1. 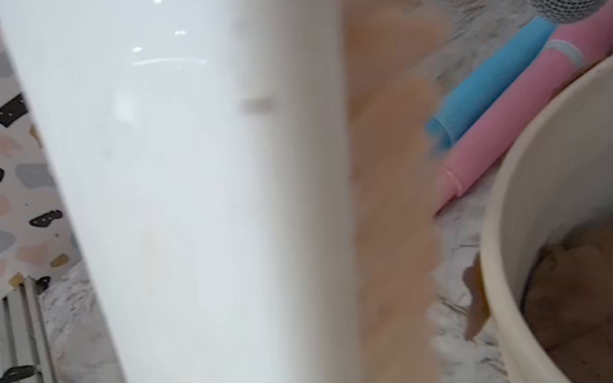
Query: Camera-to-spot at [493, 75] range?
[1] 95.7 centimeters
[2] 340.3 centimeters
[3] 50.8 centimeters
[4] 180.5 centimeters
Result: 3
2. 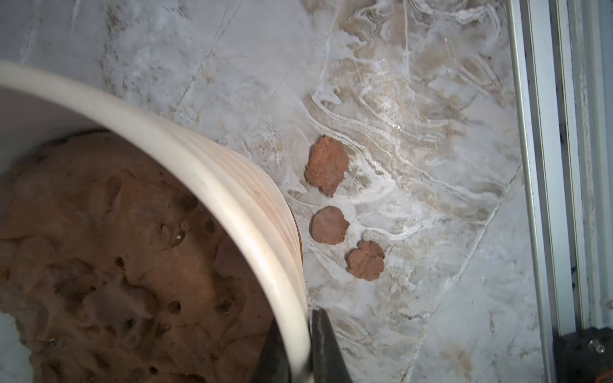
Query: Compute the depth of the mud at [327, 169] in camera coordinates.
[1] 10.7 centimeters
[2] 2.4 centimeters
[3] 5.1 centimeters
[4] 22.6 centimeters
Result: 4
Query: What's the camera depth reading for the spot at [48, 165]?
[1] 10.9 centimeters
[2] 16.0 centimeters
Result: 1
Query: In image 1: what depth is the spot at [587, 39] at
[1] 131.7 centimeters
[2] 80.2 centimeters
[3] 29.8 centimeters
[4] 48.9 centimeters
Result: 4
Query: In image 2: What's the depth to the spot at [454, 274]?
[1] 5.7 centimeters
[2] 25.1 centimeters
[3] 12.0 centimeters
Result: 2
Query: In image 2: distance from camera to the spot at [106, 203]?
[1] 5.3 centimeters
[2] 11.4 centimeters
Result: 2
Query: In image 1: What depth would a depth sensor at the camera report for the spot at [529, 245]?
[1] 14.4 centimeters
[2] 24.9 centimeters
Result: 2
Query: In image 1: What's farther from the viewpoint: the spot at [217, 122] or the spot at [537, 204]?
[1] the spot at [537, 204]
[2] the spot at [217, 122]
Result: 1
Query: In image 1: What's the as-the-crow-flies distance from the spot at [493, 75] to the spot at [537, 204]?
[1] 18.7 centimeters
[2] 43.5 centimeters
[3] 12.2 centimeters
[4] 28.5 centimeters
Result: 4
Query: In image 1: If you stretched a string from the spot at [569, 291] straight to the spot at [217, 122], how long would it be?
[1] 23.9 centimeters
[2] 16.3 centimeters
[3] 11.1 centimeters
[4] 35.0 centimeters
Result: 1
